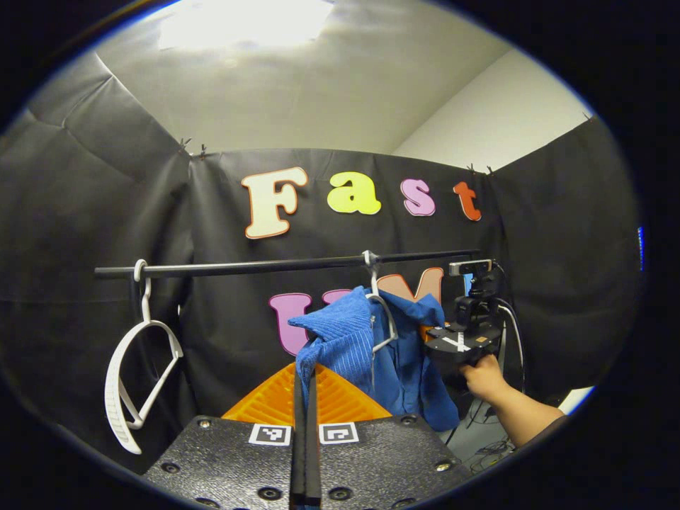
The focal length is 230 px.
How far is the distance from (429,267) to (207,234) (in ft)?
2.868

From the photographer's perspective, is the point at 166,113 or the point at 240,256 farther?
the point at 166,113

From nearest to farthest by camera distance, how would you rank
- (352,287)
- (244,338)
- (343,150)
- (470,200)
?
(244,338), (352,287), (343,150), (470,200)

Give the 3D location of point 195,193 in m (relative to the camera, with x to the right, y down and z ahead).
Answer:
(-0.547, -0.280, 0.713)

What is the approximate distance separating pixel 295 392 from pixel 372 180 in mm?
981

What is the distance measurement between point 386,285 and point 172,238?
753mm

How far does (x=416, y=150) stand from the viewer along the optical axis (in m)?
2.064

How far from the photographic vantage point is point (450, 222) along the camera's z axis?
3.367ft

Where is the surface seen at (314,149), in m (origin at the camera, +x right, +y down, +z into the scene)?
(-0.102, -0.555, 0.944)

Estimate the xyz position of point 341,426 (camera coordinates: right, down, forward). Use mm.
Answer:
(5, 76, 66)

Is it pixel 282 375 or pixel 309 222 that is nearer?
pixel 282 375

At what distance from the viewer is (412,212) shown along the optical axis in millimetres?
961

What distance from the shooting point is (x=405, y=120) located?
1.849 m

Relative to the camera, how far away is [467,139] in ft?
4.786

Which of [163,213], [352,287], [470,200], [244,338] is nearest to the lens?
[163,213]

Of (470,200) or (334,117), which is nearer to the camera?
(470,200)

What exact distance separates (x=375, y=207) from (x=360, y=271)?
0.306m

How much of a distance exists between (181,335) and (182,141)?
2.897 ft

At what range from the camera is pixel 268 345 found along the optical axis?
0.677 meters

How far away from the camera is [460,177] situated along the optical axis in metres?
1.173

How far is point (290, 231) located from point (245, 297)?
0.305 m

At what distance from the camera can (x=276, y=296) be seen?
731mm

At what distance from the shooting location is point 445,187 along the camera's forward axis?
109.4cm
